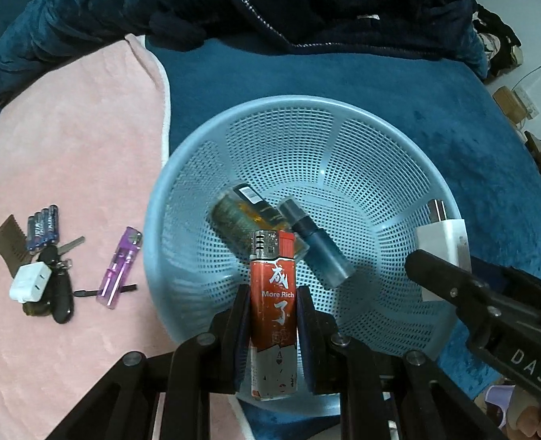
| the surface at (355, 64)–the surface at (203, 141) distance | 32 centimetres |
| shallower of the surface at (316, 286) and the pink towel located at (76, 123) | the surface at (316, 286) |
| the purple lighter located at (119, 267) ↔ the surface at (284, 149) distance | 17 centimetres |
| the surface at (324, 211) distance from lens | 21 centimetres |
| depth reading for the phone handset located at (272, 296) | phone handset not found |
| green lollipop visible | false |
